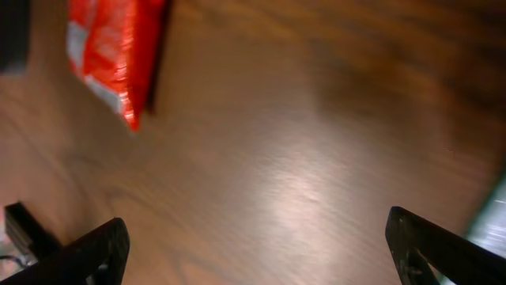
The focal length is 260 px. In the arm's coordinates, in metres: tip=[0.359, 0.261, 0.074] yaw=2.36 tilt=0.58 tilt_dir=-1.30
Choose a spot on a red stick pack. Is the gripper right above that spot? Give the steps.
Red stick pack: at (115, 26)
Going straight down, the gripper lands at: (314, 177)
Gap right in the picture ~ -0.145 m
Gap up in the picture ~ 0.104 m
Picture right, in the arm's axes = (cos(yaw), sin(yaw)) = (cos(2.36), sin(2.36)) = (-0.710, 0.704)
Picture up, in the arm's axes = (-sin(yaw), cos(yaw)) = (-0.704, -0.710)
Move = gap right * picture right + gap up * picture up = -0.145 * (-0.710, 0.704) + 0.104 * (-0.704, -0.710) = (0.030, -0.176) m
New position = tip + move = (0.359, 0.261) + (0.030, -0.176) = (0.389, 0.085) m
Distance to move = sqrt(0.030**2 + (-0.176)**2) = 0.179 m
Lined up (within 0.02 m)? 0.179 >= 0.02, so no
